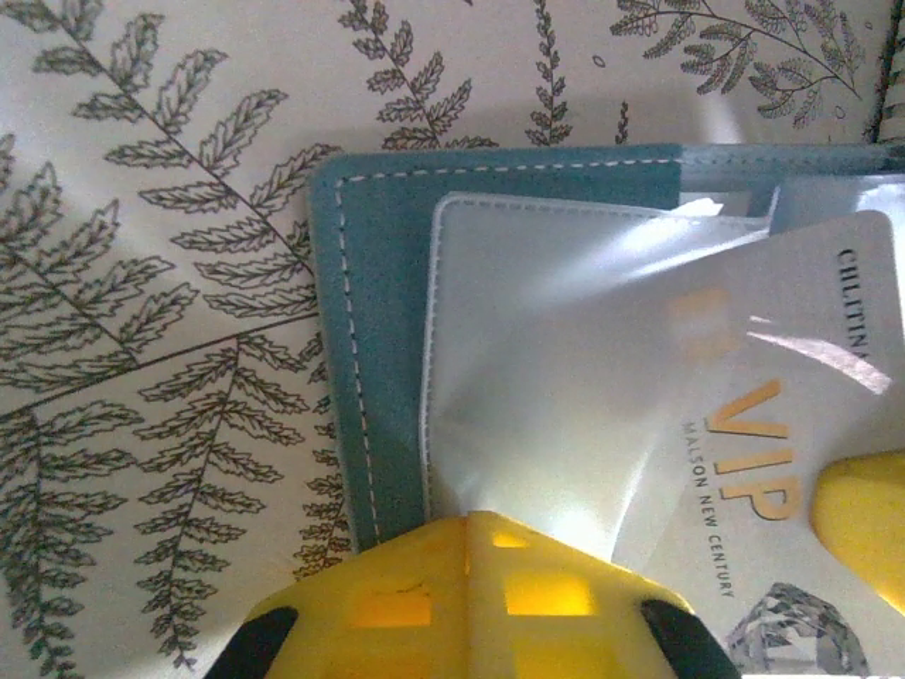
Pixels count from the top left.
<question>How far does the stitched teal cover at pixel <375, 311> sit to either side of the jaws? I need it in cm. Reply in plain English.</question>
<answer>Seen from the wrist camera, the stitched teal cover at pixel <375, 311> is offset from the fingertips by 1.3 centimeters to the left.</answer>
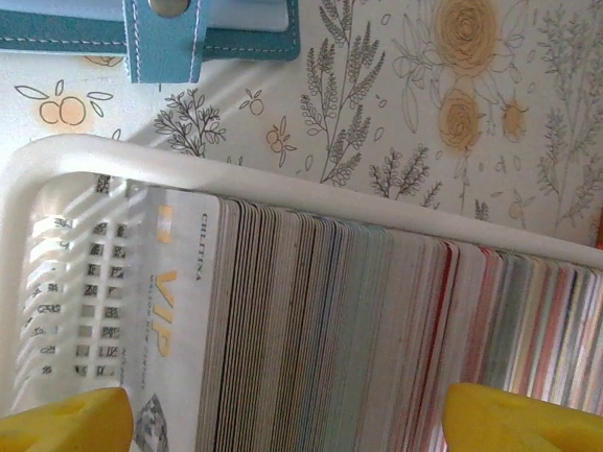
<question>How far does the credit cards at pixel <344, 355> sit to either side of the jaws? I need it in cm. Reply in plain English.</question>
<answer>Seen from the wrist camera, the credit cards at pixel <344, 355> is offset from the fingertips by 1.7 centimeters to the right.</answer>
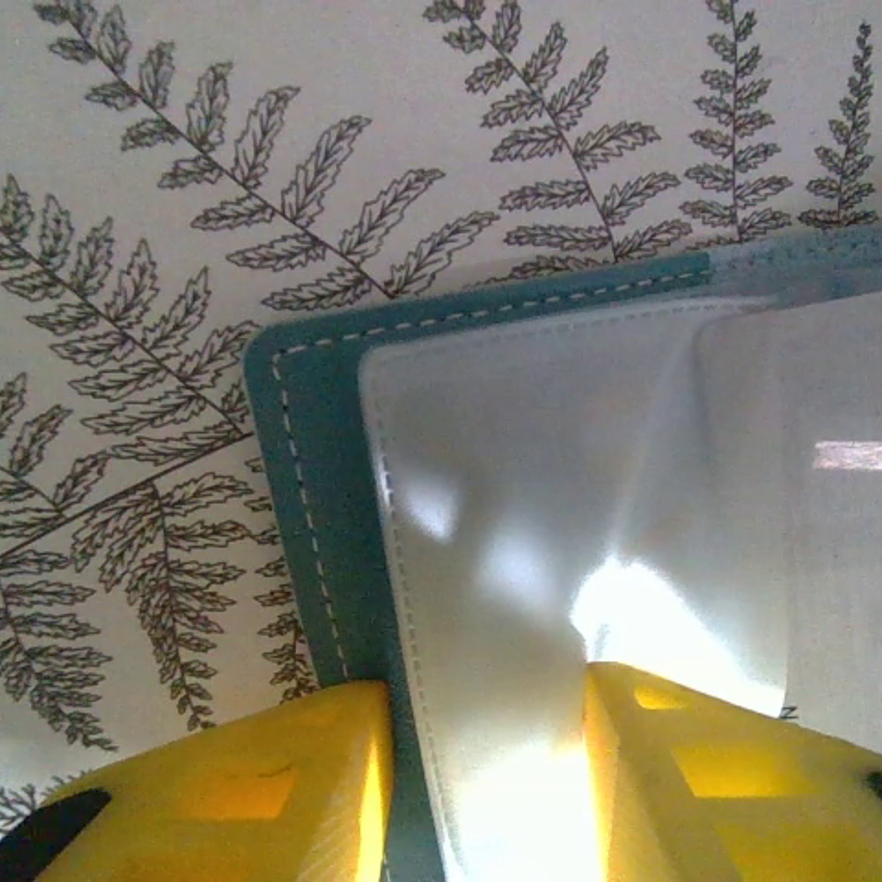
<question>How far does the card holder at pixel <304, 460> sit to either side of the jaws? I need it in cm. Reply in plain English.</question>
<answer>Seen from the wrist camera, the card holder at pixel <304, 460> is offset from the fingertips by 2.1 centimeters to the left.</answer>
